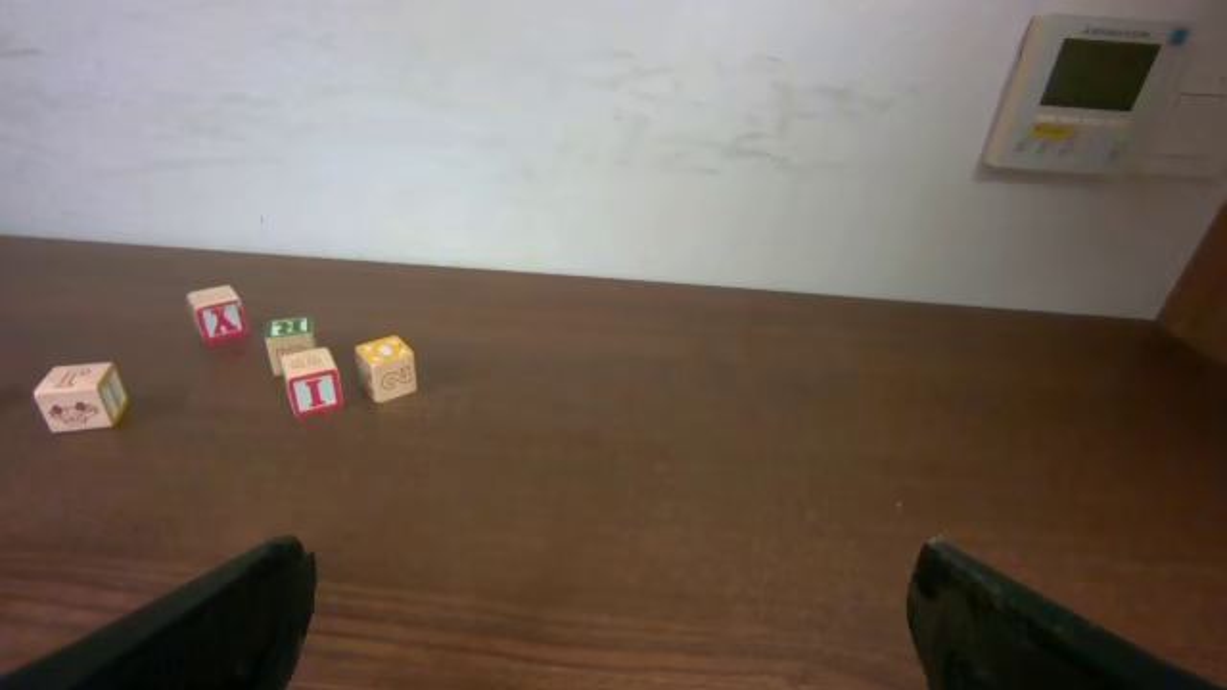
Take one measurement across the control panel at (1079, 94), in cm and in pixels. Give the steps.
True size ≈ 14.5 cm
Edge pixels: (1005, 90), (1173, 100)
Size in pixels = sqrt((1173 - 1005)^2 + (100 - 90)^2) = 168 px
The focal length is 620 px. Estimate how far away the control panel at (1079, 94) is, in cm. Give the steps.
Distance = focal length * true size / size in pixels = 620 * 14.5 / 168 = 53.5 cm
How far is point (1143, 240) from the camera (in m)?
0.604
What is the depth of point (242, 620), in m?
0.078
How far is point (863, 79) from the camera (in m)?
0.541
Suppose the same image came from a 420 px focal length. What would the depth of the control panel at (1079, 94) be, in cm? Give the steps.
Distance = focal length * true size / size in pixels = 420 * 14.5 / 168 = 36.2 cm
